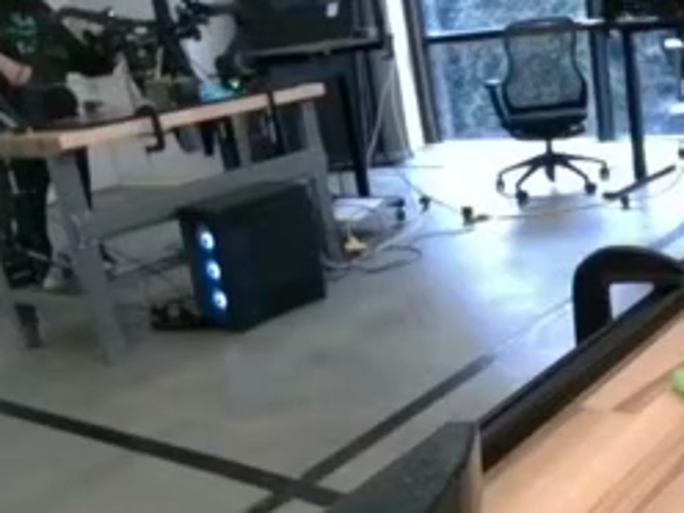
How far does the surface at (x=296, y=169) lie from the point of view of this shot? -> Approx. 13.0 ft
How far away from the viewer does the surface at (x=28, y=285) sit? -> Approx. 12.9 ft
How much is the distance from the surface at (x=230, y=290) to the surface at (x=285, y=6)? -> Approx. 5.5 ft
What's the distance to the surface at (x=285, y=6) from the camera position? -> Approx. 15.0 ft
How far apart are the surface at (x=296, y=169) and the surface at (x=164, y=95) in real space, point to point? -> Approx. 2.0 ft
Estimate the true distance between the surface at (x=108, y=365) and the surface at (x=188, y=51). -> Approx. 4.5 ft
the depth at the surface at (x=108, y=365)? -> Approx. 11.5 ft
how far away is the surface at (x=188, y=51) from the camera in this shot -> Approx. 13.2 ft
